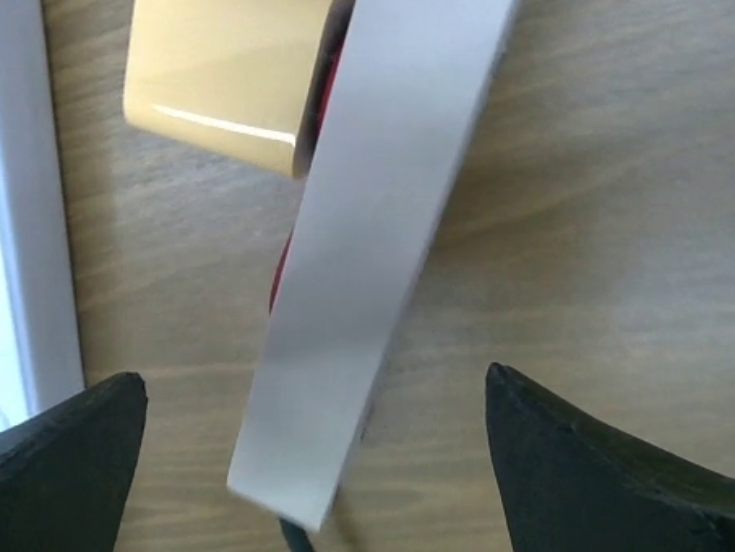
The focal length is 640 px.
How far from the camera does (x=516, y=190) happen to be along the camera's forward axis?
183mm

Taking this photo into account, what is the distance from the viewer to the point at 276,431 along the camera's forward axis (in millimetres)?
166

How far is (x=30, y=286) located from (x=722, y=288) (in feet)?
0.666

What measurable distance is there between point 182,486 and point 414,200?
0.157m

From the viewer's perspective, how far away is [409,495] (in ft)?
0.723

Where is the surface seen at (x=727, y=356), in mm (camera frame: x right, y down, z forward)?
(104, 23, 188)

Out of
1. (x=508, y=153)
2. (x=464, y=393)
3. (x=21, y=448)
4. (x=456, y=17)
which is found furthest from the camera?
(x=464, y=393)

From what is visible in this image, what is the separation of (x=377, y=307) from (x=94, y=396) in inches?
2.56

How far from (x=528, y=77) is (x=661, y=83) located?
0.033m

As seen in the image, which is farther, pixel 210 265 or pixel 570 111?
pixel 210 265

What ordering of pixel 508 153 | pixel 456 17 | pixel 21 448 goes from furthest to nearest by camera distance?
1. pixel 508 153
2. pixel 456 17
3. pixel 21 448

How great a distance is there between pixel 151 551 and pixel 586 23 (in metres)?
0.240

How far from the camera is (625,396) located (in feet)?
0.645

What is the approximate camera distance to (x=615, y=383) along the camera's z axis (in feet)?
0.643

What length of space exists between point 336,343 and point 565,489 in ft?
0.232

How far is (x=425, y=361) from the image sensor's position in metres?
0.204

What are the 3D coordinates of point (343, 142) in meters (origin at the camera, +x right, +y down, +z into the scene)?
(-0.005, -0.029, 0.141)

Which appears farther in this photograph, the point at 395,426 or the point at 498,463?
the point at 395,426

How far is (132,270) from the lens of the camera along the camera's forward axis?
0.696ft

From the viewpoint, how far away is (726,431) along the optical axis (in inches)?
7.66

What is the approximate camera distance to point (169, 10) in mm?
141

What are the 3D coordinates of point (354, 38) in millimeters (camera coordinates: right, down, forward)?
(-3, -49, 134)

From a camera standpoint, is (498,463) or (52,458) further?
(498,463)
